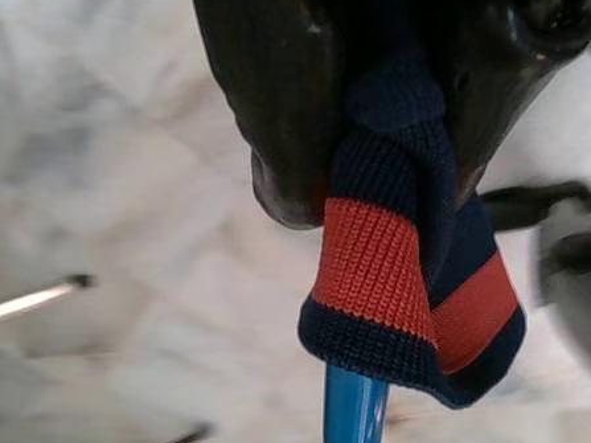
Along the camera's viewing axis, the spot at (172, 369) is 1013 mm out.
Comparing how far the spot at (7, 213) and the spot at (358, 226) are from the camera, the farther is the spot at (7, 213).
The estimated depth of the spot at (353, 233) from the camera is 63 mm.
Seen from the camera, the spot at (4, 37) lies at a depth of 922 mm.
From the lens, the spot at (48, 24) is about 900 mm away.
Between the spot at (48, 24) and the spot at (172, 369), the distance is 631 mm.
